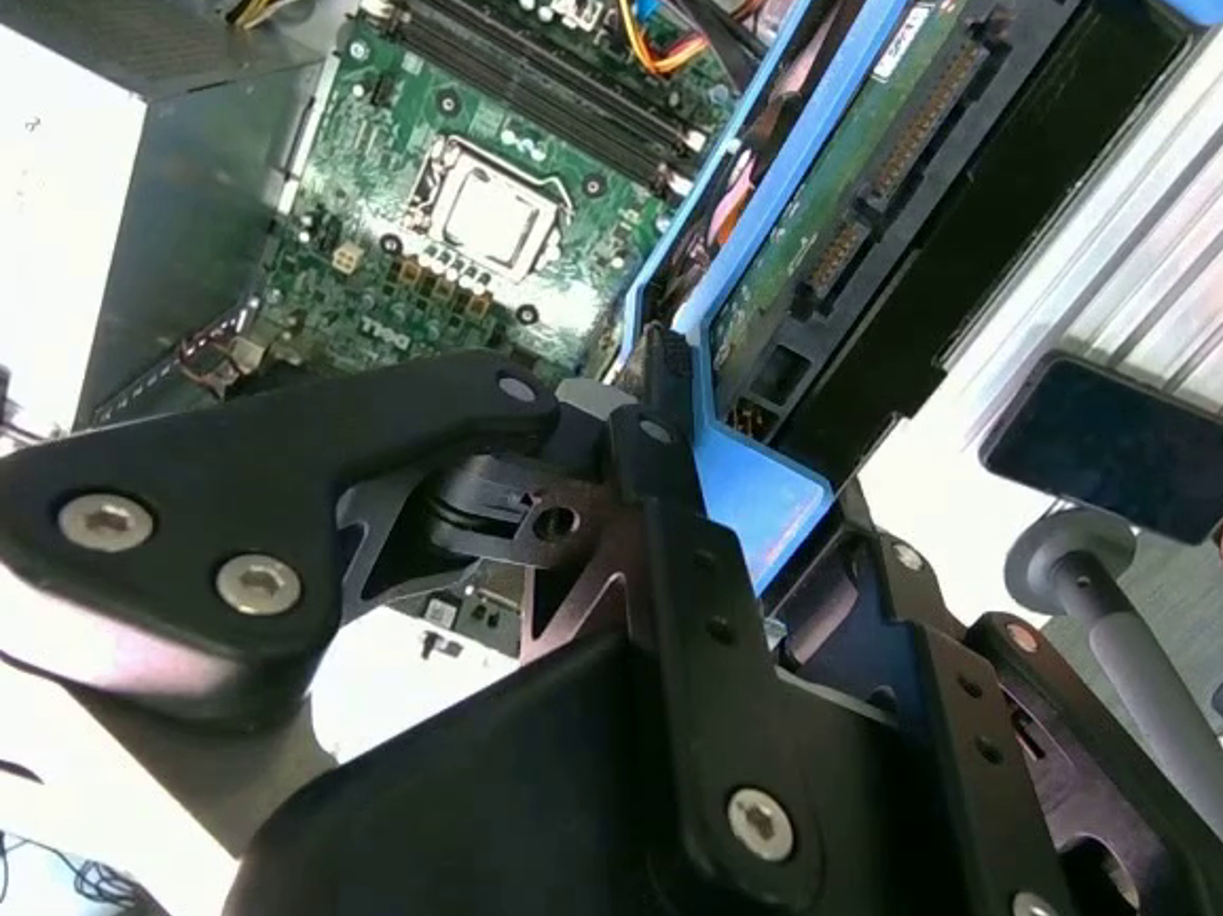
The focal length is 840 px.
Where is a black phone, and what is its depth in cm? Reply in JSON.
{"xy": [1088, 436], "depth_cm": 47.3}
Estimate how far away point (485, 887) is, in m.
0.06
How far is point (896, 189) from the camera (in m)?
0.13
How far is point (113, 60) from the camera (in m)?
0.26
